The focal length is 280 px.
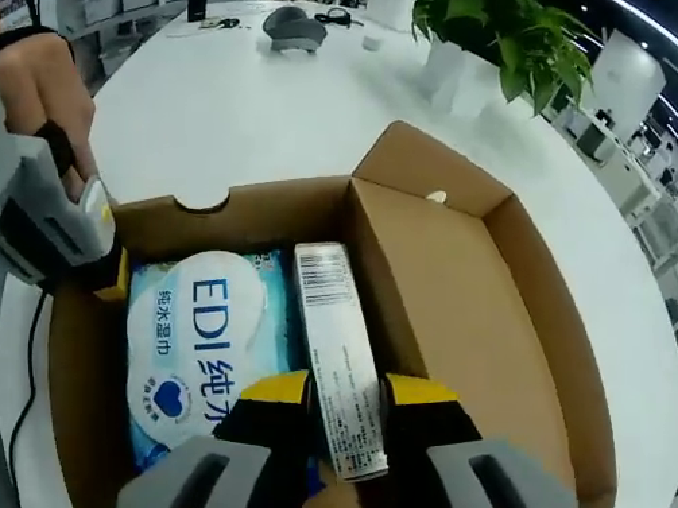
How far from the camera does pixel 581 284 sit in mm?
283

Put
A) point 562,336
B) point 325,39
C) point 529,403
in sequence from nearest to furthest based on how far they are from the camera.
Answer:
point 529,403, point 562,336, point 325,39

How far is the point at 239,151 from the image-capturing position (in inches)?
10.53

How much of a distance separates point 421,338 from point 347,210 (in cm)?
7.4

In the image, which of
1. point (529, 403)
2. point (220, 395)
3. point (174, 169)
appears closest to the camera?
point (220, 395)

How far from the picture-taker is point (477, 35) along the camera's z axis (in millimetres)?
290

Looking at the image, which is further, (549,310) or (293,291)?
(549,310)

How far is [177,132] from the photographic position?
26.8cm

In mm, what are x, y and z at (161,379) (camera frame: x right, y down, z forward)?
(-76, 54, 96)

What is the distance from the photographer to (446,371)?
100 millimetres

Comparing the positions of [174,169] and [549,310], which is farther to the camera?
[174,169]

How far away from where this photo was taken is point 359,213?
134 millimetres

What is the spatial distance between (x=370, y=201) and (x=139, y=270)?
13.1 cm

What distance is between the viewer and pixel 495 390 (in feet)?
0.363

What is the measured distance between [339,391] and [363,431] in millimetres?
20

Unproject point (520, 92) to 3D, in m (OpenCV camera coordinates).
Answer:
(0.293, -0.257, 0.333)

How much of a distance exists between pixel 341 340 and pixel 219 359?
0.053 meters

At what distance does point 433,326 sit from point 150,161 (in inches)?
11.66

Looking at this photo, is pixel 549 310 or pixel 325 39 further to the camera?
pixel 325 39

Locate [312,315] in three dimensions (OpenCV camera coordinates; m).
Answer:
(-0.012, 0.027, 0.121)

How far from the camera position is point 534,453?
0.101 metres

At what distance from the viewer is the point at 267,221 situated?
14.2cm

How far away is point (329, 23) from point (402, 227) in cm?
90.5
